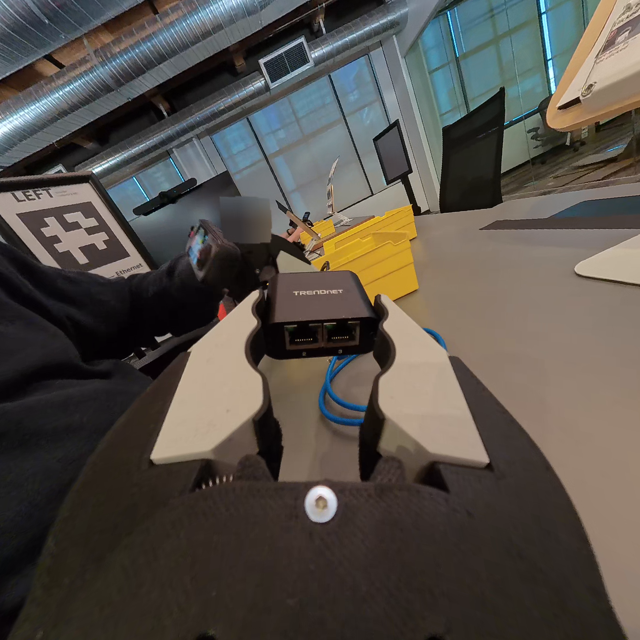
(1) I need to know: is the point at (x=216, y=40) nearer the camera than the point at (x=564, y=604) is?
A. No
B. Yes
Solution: A
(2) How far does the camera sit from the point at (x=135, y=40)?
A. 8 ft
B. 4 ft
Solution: A
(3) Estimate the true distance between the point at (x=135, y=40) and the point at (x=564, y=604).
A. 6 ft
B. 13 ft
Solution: B
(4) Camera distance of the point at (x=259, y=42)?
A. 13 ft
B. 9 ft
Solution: A
